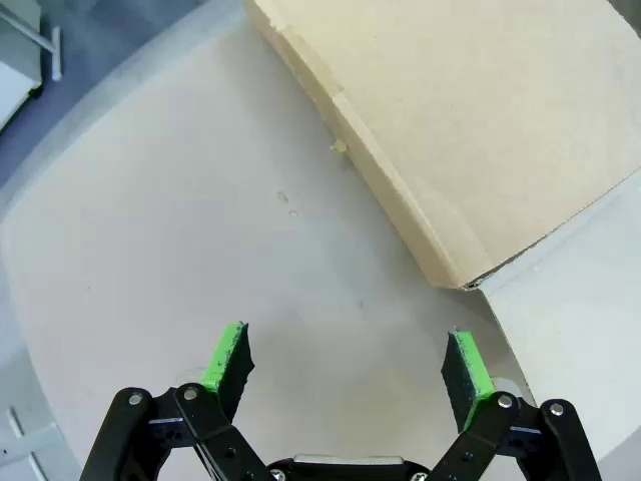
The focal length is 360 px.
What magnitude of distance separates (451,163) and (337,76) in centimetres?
6.2

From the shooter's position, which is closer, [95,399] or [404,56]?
[404,56]

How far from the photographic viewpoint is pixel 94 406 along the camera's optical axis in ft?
0.864

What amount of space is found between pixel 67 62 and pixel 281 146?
6.305ft

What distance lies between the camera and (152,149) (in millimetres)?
276

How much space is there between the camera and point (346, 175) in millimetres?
248

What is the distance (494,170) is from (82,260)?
322 millimetres

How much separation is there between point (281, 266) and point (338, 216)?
51 mm

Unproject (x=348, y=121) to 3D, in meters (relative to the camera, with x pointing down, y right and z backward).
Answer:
(-0.052, 0.011, -0.145)

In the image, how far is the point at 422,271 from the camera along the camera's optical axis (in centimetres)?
22.9

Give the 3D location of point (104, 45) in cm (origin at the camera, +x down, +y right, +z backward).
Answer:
(-95.8, -103.5, -133.3)

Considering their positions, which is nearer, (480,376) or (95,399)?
(480,376)

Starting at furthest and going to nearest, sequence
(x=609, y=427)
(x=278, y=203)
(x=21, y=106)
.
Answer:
(x=21, y=106), (x=278, y=203), (x=609, y=427)

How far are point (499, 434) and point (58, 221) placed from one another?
0.374 m

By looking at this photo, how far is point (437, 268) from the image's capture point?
15.8cm

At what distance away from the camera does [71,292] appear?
27.7 centimetres

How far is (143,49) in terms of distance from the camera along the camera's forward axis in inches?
50.24

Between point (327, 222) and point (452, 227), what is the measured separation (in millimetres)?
123

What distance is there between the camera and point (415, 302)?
0.763 ft

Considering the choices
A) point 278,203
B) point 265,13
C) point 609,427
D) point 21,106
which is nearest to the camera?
point 609,427

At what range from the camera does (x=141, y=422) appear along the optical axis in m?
0.082

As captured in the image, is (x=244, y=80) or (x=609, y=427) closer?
(x=609, y=427)

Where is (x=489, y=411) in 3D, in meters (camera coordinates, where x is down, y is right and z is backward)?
(0.046, 0.047, -0.086)
